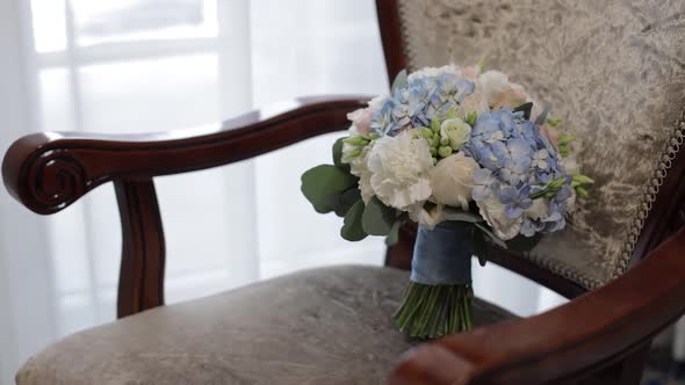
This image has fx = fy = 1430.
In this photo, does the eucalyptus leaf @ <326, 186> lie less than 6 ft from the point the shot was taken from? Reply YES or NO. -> YES
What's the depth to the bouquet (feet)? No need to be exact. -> 4 ft
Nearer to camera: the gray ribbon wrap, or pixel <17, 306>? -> the gray ribbon wrap
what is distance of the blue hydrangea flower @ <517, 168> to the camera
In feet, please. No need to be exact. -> 4 ft
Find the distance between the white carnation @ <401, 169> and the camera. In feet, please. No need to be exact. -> 4 ft
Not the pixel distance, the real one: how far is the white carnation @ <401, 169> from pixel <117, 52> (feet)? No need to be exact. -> 2 ft
